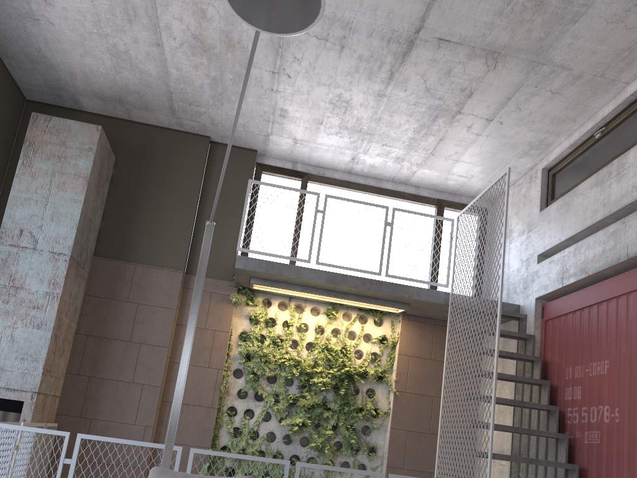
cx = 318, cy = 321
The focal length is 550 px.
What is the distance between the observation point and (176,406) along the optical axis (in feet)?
12.7

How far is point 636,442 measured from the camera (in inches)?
189

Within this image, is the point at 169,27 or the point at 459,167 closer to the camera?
the point at 169,27

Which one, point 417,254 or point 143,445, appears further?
point 417,254

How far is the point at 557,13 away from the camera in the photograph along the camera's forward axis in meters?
4.78

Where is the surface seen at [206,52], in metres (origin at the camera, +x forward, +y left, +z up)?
(5.90, 1.21, 2.90)

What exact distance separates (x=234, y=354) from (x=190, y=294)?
993 mm

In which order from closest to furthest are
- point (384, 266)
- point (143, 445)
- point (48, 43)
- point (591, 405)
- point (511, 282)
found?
point (143, 445), point (591, 405), point (48, 43), point (511, 282), point (384, 266)

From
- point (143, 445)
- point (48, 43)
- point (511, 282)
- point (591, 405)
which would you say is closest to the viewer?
point (143, 445)

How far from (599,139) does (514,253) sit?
1.81 meters

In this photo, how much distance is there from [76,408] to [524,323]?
5.62 metres

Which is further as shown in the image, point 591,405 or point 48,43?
point 48,43

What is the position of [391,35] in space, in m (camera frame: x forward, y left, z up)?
(5.30, -0.71, 2.77)

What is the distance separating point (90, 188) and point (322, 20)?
3.30 m

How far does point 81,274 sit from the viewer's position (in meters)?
6.71

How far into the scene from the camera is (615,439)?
16.6 feet

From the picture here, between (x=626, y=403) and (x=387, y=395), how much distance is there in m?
3.16

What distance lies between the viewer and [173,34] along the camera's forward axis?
5693 mm

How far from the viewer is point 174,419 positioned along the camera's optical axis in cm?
385

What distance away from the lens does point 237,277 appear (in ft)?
22.7

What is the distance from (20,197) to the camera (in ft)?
20.4

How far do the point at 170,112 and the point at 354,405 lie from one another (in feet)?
15.0

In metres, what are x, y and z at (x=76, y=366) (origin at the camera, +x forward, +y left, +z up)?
(6.73, 2.99, -0.56)
